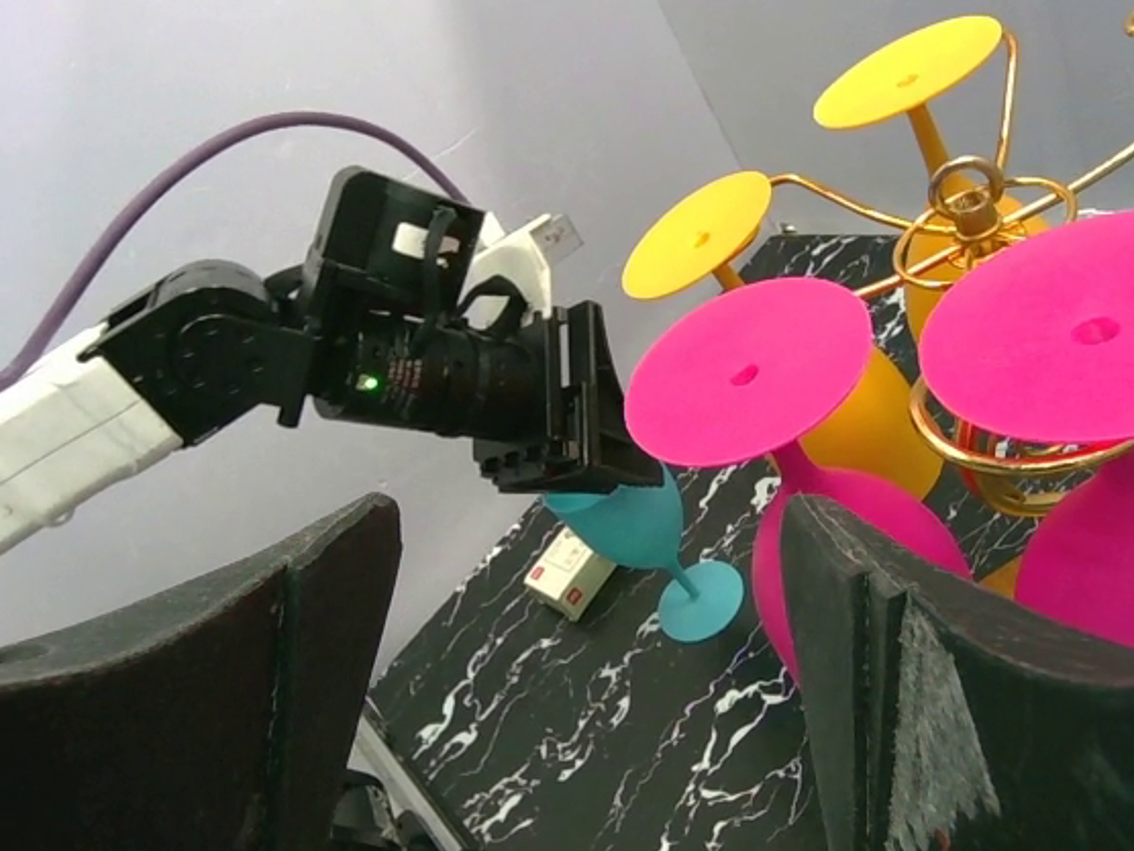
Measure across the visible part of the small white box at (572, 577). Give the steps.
True size: about 5.9 cm
Edge pixels: (543, 556), (595, 595)
Size in the image = sqrt((595 - 543)^2 + (595 - 556)^2) = 65 px
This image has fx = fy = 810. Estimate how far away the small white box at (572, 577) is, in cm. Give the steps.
Depth = focal length * true size / size in the image = 810 * 5.9 / 65 = 73.5 cm
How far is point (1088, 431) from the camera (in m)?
0.152
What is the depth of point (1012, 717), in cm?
6.5
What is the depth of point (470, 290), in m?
0.422
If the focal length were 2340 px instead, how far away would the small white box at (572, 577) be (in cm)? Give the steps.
Depth = focal length * true size / size in the image = 2340 * 5.9 / 65 = 212.4 cm
